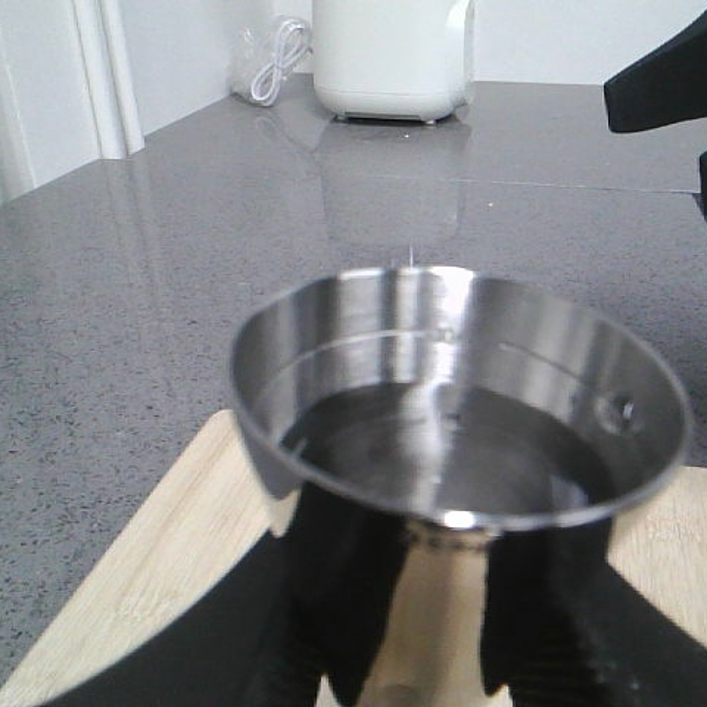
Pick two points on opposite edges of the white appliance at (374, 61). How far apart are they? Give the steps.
True span ~ 20.7 cm
Edges: (314, 61), (472, 61)
Span in pixels = 472 - 314 = 158 px
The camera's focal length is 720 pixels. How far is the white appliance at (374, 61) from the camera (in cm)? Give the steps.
Distance = focal length * true span / span in pixels = 720 * 20.7 / 158 = 94.3 cm
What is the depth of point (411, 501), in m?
0.096
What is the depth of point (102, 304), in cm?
49.2
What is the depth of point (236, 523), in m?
0.282
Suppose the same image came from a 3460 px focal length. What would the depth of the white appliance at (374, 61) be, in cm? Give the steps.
Distance = focal length * true span / span in pixels = 3460 * 20.7 / 158 = 453.3 cm
